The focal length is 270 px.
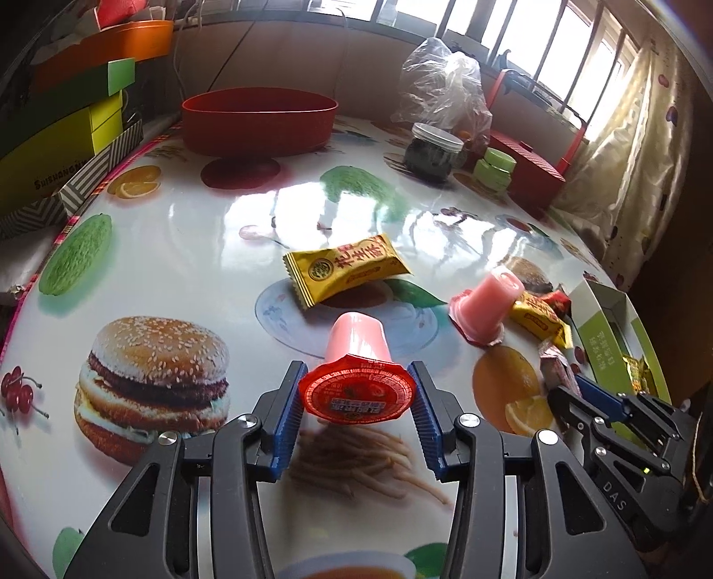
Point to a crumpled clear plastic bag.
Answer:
[439, 85]

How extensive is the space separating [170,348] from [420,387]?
122 millimetres

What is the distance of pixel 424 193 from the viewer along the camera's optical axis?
28.8 cm

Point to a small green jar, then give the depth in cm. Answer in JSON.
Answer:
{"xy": [495, 169], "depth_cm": 33.7}

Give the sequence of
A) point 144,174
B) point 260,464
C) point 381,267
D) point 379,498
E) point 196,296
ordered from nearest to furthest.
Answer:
point 260,464
point 379,498
point 196,296
point 381,267
point 144,174

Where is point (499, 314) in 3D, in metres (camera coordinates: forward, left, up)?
(0.156, -0.092, -0.010)

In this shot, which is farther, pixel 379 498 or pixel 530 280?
pixel 530 280

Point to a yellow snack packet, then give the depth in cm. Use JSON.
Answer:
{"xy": [346, 270], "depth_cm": 15.6}

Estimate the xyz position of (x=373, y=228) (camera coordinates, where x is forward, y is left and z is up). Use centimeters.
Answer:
(22.0, -1.6, 5.8)

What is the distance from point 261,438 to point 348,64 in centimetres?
58.9

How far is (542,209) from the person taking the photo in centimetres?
41.0

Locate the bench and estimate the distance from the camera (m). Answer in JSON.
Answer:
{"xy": [201, 232], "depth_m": 0.173}

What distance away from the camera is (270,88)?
1.124 ft

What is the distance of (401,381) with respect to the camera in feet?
0.32

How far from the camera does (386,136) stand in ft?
1.35

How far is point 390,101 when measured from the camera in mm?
448

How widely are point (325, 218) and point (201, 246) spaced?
3.89 inches

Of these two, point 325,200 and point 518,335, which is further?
point 325,200

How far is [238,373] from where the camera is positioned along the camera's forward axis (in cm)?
12.2

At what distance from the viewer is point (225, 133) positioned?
0.23 metres

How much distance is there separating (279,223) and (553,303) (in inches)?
9.58

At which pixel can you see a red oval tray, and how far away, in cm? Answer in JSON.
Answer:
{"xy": [259, 123], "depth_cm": 22.7}

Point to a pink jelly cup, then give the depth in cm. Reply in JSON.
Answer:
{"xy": [357, 356], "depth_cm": 9.3}
